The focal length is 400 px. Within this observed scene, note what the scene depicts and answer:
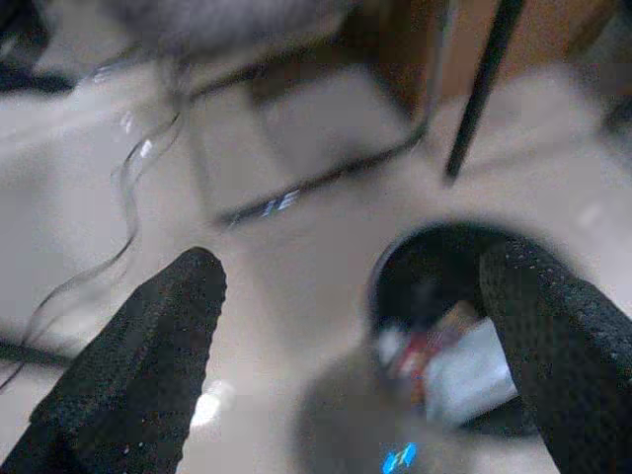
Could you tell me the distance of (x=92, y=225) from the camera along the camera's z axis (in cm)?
85.2

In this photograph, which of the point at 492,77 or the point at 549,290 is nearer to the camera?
the point at 549,290

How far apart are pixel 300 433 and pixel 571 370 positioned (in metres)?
0.66

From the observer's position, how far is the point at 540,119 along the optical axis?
2.968 ft

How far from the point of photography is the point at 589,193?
0.83m

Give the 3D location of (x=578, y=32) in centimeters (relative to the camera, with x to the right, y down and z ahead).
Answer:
(59.5, -47.4, 92.3)

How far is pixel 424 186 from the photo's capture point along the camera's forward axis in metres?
0.85

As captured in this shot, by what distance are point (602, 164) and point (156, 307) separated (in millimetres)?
1020

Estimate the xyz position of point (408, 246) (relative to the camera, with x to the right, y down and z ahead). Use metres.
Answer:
(0.113, 0.013, 0.518)

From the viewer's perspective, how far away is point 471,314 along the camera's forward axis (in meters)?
0.70

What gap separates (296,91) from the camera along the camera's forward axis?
98.2cm

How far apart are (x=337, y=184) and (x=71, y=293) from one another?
0.58 m

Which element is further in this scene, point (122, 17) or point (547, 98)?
point (547, 98)

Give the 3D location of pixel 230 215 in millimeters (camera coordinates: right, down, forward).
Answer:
(-187, -43, 833)

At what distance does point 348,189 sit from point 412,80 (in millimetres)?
268

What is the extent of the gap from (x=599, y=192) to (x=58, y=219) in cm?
115.3

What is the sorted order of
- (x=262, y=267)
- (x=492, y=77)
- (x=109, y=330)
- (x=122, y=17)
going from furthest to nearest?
(x=262, y=267)
(x=492, y=77)
(x=122, y=17)
(x=109, y=330)

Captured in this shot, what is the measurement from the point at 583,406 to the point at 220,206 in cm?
83.7

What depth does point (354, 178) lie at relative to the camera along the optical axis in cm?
86.8

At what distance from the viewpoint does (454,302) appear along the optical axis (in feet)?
2.36

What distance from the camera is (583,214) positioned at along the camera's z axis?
815mm

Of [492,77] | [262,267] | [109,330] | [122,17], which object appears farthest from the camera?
[262,267]
